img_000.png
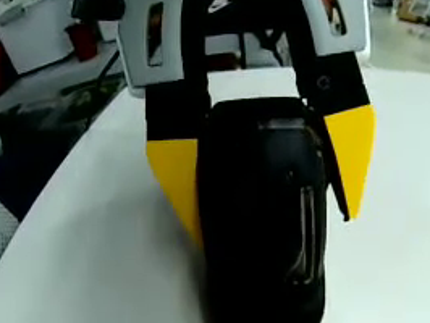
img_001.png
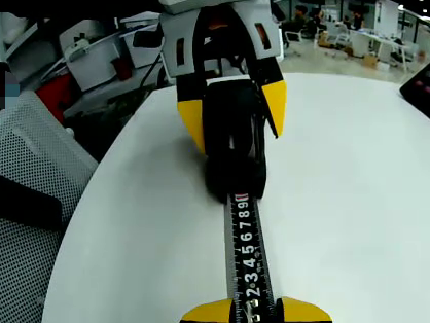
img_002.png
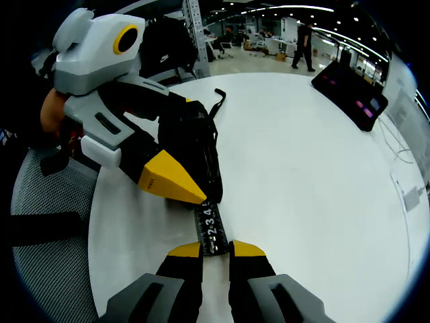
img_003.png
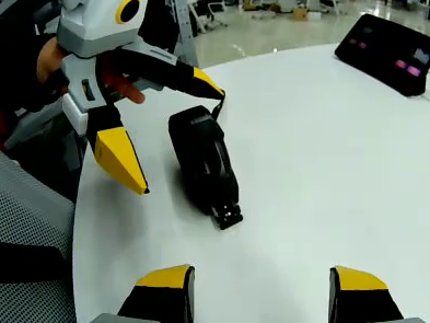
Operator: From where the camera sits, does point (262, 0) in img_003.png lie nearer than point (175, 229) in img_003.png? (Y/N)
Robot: N
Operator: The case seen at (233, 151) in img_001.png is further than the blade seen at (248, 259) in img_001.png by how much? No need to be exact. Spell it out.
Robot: thirty-five millimetres
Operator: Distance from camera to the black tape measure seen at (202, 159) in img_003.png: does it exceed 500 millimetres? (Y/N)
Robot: N
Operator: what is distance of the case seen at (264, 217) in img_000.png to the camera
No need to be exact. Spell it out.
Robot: one hundred ten millimetres
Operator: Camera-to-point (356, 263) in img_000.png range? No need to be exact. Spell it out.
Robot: one hundred sixty-one millimetres
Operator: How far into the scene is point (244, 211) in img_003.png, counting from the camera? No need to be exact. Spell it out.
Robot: two hundred twenty-four millimetres
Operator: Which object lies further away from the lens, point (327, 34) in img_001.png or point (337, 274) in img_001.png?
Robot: point (327, 34) in img_001.png
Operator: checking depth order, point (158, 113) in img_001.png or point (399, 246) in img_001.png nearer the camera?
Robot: point (399, 246) in img_001.png
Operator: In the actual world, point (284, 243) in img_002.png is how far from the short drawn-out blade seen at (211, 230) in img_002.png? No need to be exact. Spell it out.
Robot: seventy-six millimetres
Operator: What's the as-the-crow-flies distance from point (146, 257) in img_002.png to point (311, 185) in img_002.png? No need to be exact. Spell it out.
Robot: two hundred eleven millimetres
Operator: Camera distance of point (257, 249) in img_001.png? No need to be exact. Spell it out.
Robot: one hundred thirty-three millimetres
